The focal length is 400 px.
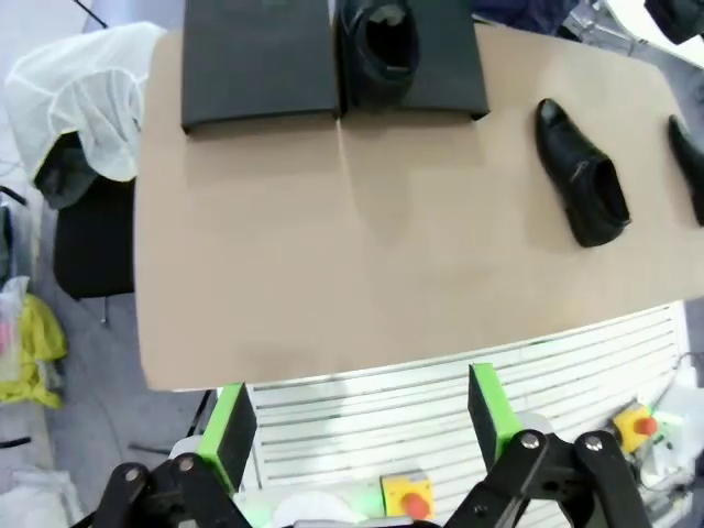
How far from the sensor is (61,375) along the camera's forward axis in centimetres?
120.2

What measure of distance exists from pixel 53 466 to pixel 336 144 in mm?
1618

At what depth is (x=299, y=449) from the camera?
605 mm

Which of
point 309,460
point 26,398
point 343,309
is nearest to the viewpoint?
point 343,309

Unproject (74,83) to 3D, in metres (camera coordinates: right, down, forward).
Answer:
(-0.689, -0.460, 0.722)

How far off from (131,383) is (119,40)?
111.5cm

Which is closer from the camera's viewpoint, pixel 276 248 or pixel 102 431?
pixel 276 248

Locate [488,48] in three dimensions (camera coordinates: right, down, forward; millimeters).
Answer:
(248, -418, 643)

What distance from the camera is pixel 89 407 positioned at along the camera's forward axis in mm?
1198

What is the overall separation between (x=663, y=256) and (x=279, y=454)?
31.33 inches

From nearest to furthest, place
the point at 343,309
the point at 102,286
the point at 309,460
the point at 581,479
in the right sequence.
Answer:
the point at 581,479, the point at 343,309, the point at 309,460, the point at 102,286

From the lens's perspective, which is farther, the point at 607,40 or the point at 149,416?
the point at 607,40

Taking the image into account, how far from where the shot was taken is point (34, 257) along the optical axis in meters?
1.270

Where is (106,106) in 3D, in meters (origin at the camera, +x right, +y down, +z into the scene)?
(-0.634, -0.419, 0.812)

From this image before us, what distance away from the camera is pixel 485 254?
22.14 inches

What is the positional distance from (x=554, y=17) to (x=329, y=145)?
0.604 m

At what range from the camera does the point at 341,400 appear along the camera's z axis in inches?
24.82

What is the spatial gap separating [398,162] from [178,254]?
0.339 meters

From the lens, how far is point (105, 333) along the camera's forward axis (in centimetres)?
126.2

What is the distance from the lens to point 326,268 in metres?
0.527

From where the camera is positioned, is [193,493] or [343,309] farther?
[343,309]

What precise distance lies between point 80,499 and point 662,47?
254.6 centimetres

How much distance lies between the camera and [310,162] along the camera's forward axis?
21.77 inches
